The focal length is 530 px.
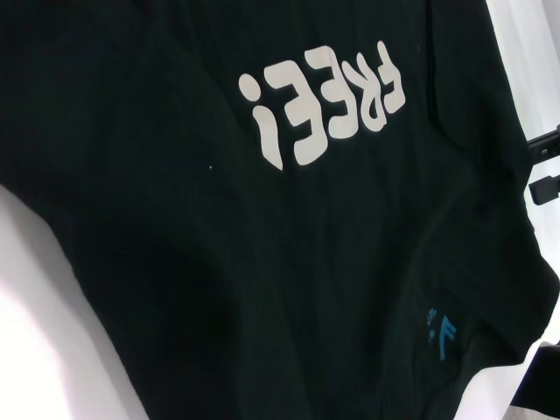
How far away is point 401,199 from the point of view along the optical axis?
0.334 metres

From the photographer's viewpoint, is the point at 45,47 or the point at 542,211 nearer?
the point at 45,47

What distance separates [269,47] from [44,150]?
5.59 inches

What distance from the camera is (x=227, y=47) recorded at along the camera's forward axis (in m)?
0.241

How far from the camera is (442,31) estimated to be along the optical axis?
0.424 meters

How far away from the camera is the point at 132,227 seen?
168 millimetres

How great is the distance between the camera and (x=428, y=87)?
397 mm

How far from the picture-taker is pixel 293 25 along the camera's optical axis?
284 mm

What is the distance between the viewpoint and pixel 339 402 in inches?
9.84

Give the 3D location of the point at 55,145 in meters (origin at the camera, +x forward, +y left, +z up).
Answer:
(0.158, 0.064, 0.020)

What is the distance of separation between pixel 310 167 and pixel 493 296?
20.0cm

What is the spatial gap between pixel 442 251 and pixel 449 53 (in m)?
0.168

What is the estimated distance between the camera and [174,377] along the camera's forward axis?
0.586 ft

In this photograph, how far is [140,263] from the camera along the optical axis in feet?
0.558

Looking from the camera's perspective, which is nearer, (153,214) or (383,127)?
(153,214)

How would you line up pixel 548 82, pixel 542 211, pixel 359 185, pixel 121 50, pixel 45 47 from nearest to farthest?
pixel 45 47, pixel 121 50, pixel 359 185, pixel 542 211, pixel 548 82

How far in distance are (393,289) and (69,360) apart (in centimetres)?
18.6

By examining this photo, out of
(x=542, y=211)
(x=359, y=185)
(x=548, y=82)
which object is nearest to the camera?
(x=359, y=185)

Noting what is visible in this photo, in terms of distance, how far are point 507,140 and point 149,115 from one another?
35.6 cm

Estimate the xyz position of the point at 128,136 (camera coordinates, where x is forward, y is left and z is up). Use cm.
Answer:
(17.6, 4.8, 2.5)

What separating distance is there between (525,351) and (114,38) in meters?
0.332

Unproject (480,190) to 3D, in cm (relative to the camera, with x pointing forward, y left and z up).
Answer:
(42.5, -16.4, 1.8)

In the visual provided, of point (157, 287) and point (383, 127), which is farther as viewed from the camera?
point (383, 127)
